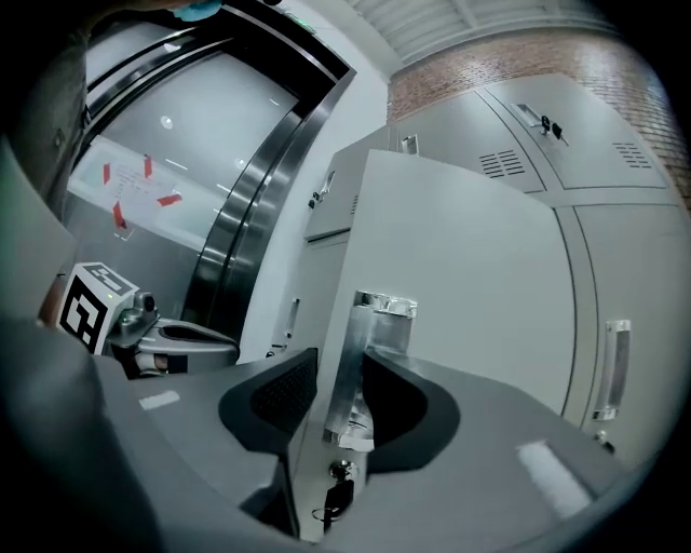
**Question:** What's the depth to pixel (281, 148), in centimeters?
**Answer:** Roughly 70.1cm

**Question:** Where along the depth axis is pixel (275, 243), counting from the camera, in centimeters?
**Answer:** Roughly 47.5cm

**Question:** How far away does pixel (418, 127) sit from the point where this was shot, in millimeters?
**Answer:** Roughly 338mm

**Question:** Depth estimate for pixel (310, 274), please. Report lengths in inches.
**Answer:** Roughly 17.0in

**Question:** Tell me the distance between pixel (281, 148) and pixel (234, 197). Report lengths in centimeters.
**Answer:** Roughly 38.4cm

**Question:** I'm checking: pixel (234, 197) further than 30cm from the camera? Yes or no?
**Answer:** Yes

